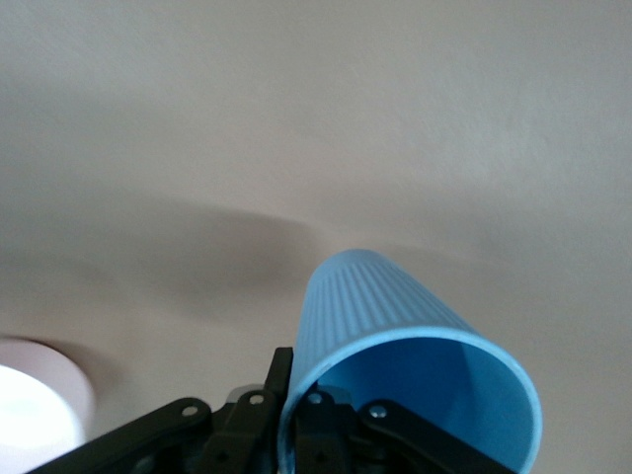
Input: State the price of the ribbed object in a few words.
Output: Can't tell from the photo.
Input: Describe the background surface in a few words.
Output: Plain greyish-beige surface with soft shadows.
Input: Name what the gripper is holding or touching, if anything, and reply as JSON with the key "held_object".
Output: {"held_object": "blue ribbed cup"}
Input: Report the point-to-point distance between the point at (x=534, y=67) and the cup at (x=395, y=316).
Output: Roughly 220 mm
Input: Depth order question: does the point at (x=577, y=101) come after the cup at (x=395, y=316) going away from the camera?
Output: Yes
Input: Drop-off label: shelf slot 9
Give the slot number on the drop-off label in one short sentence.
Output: The drop-off label says slot 9.
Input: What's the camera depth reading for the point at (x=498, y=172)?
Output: Roughly 270 mm
